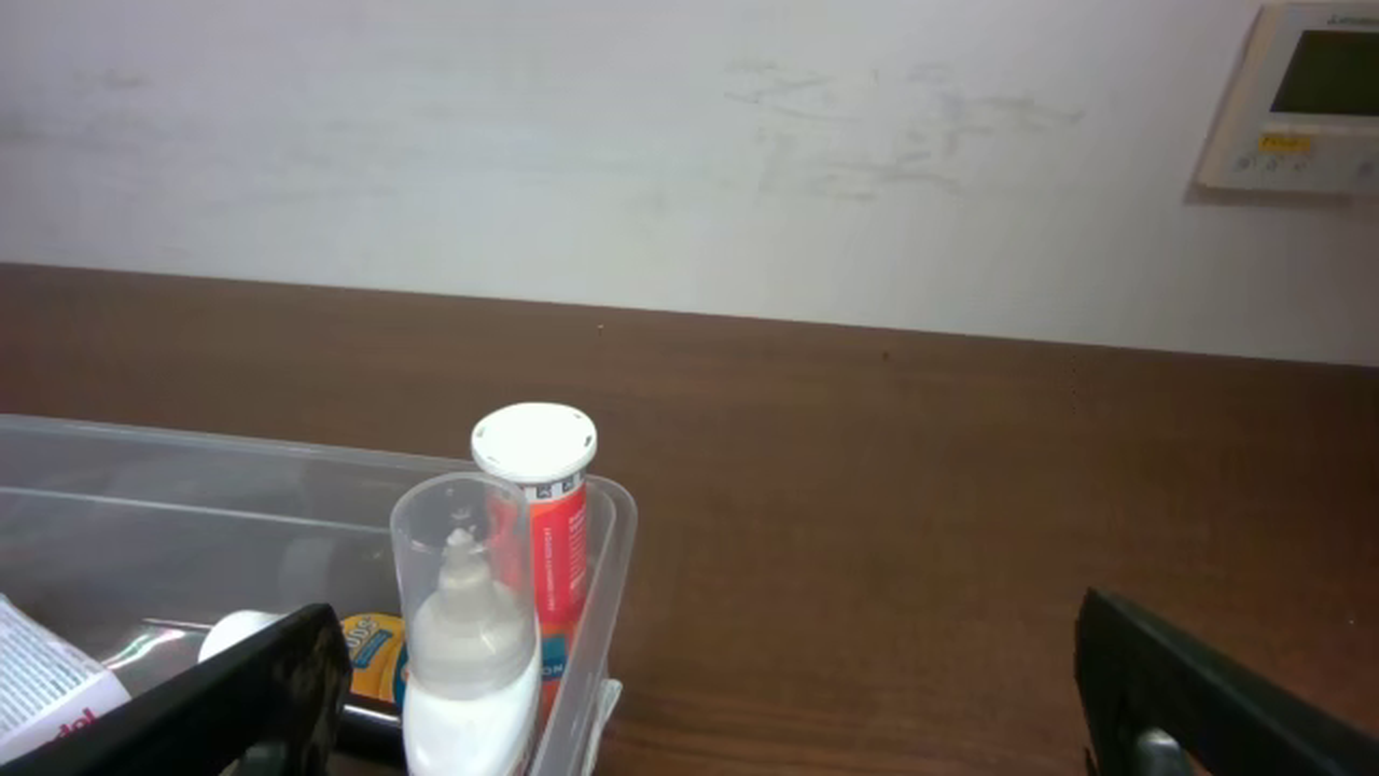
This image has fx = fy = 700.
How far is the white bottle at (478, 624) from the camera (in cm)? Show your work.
True span ≈ 3.1 cm
Endpoints: (406, 628), (536, 622)
Apparent span = √((536 - 406)² + (628 - 622)²) = 130 px
Distance from the camera = focal length × true span / apparent span = 700 × 3.1 / 130 = 16.7 cm
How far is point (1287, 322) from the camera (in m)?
0.581
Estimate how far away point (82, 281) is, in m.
0.644
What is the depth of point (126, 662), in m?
0.285
